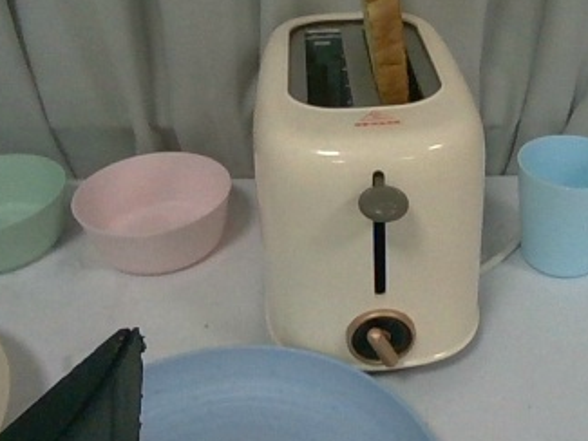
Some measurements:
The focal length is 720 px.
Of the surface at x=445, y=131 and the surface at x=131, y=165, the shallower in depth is the surface at x=445, y=131.
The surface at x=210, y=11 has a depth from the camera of fifty-two centimetres.
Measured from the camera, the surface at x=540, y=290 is fifty centimetres away.
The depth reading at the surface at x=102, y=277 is fifty-five centimetres.
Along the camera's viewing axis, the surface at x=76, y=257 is fifty-seven centimetres out.
